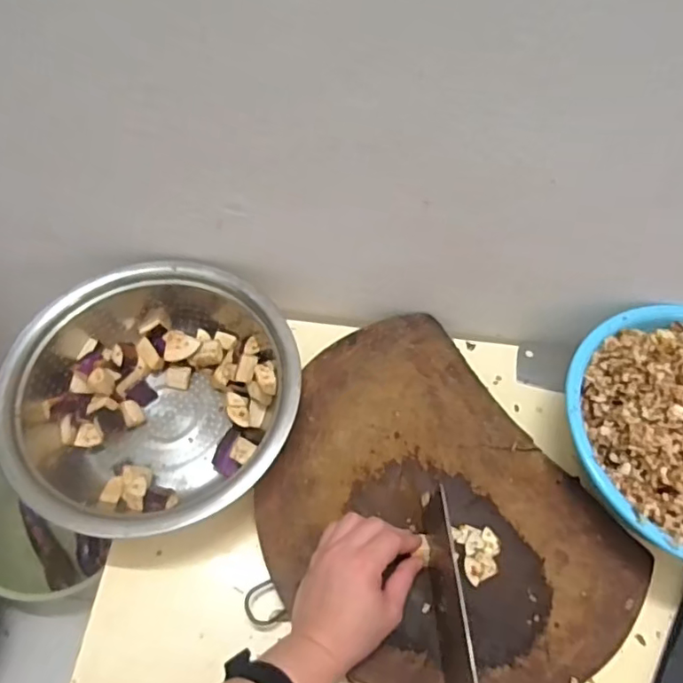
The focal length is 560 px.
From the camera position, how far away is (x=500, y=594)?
1.639 feet

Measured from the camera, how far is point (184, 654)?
1.614 feet

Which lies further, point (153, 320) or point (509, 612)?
point (153, 320)

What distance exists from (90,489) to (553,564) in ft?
1.50

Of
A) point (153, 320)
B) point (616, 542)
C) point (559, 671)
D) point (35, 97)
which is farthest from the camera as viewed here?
point (35, 97)

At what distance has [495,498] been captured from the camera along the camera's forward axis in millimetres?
548

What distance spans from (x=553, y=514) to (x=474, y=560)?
0.09 meters

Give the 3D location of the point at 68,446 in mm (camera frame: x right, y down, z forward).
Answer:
(-281, 109, 571)

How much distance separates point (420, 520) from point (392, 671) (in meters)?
0.13

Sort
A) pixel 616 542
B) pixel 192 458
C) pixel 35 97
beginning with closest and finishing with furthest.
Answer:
1. pixel 616 542
2. pixel 192 458
3. pixel 35 97

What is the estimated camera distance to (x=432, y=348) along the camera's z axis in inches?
24.59

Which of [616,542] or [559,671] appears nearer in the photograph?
[559,671]

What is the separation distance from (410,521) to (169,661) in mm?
246

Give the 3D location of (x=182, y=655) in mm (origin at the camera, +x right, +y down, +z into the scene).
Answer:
(-140, 276, 492)

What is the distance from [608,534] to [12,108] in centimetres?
116.5

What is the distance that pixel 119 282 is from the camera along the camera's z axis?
588mm

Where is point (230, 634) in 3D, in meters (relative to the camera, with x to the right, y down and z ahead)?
(-0.100, 0.264, 0.503)

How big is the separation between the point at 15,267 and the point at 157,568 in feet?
2.80

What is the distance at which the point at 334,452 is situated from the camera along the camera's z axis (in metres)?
0.56

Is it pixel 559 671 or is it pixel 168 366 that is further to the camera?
pixel 168 366

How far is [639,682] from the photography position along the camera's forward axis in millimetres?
505

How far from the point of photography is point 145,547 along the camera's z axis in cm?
53.6

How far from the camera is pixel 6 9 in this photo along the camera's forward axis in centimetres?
103.9
